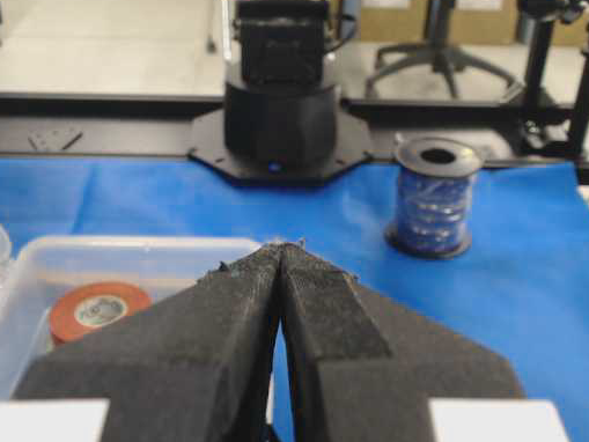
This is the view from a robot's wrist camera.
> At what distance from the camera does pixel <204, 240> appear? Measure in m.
Depth: 0.489m.
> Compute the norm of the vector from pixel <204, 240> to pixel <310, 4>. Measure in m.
They're about 0.276m apart.
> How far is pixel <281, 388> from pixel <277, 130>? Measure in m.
I get 0.293m.
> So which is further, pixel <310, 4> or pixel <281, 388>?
Pixel <310, 4> is the farther one.
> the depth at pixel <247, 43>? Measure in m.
Close to 0.665m.
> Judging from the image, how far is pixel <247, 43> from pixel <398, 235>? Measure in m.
Approximately 0.220m.
